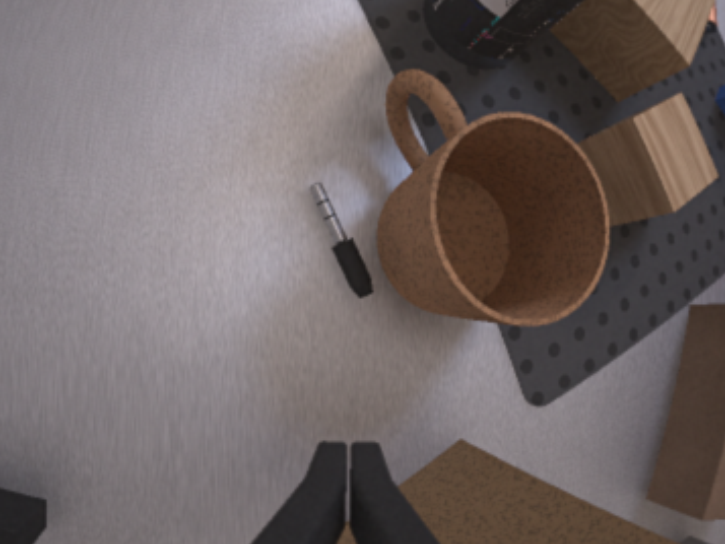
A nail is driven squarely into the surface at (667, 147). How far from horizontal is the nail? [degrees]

90

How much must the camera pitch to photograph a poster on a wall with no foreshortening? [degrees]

74

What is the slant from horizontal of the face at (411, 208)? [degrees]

88

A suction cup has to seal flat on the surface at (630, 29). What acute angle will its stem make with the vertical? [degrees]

90

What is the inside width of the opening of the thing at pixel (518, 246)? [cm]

7.7

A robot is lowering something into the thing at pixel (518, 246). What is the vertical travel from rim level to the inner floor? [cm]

7.3

